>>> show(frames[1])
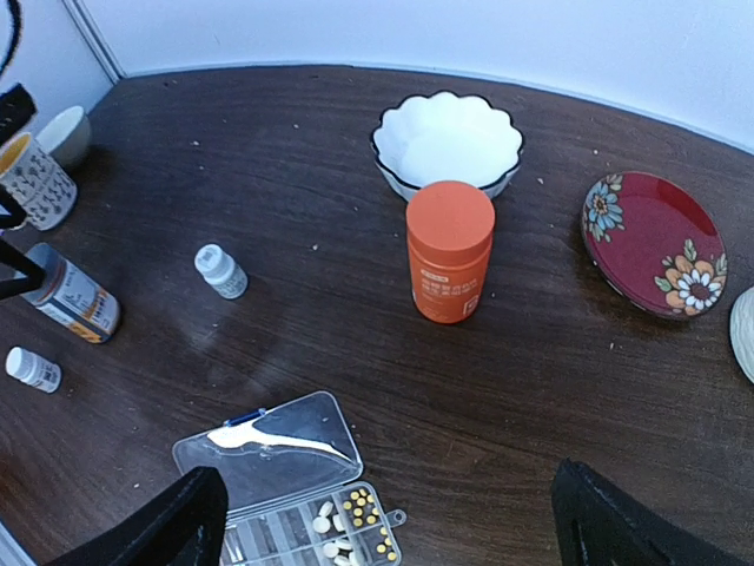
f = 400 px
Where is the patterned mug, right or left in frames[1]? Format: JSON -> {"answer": "left"}
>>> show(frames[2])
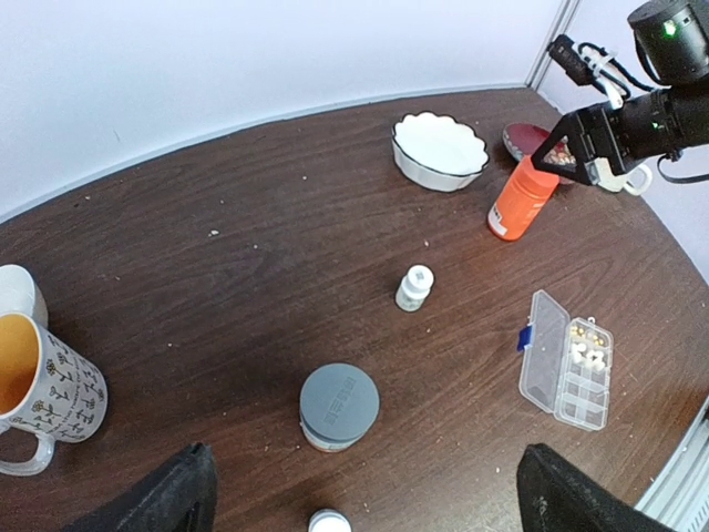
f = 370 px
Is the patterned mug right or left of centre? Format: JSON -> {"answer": "left"}
